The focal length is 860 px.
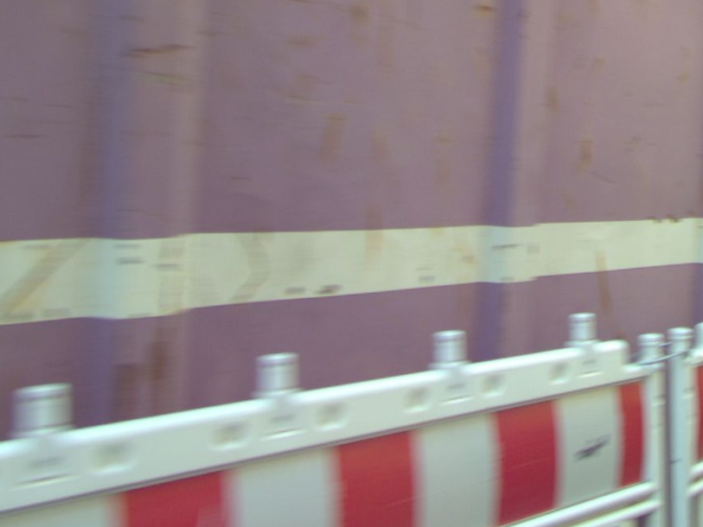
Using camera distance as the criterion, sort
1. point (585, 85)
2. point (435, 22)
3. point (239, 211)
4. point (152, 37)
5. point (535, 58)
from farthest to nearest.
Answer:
point (585, 85)
point (535, 58)
point (435, 22)
point (239, 211)
point (152, 37)

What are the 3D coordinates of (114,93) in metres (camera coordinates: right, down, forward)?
(-0.45, -0.32, 1.72)

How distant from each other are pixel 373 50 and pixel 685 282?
399cm

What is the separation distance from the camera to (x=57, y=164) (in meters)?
1.74

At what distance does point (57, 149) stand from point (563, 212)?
141 centimetres

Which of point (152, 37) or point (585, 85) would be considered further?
point (585, 85)

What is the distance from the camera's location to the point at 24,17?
5.48 ft

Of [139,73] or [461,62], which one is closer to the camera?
[139,73]

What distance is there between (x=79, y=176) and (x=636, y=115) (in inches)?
66.2

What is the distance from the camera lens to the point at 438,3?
206 cm

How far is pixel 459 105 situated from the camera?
2.23 metres

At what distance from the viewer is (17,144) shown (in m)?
1.69

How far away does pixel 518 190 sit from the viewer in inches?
91.6

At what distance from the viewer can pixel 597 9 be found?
241cm

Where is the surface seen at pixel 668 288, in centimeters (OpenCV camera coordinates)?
(209, 17, 546)

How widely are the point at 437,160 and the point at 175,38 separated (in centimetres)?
79

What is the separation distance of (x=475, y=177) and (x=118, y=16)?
102 cm

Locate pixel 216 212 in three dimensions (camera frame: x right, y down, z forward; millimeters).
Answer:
(-275, -106, 1860)

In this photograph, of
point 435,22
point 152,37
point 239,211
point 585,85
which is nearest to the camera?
point 152,37

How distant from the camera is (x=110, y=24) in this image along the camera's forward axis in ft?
5.64

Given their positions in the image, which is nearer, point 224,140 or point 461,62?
point 224,140

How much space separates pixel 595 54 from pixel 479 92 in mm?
441

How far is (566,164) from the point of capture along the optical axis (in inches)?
97.2
